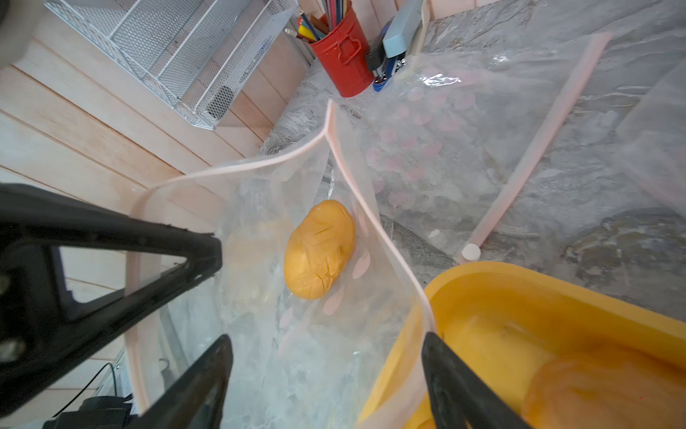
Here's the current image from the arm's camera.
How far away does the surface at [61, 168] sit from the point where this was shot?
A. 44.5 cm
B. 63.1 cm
A. 44.5 cm
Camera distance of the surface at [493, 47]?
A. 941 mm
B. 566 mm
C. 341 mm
C. 341 mm
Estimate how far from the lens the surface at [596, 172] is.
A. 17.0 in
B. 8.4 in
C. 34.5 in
B. 8.4 in
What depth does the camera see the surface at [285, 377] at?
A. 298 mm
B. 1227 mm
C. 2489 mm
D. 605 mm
A. 298 mm
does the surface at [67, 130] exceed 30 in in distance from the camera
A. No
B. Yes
A. No
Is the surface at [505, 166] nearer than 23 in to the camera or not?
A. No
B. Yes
B. Yes
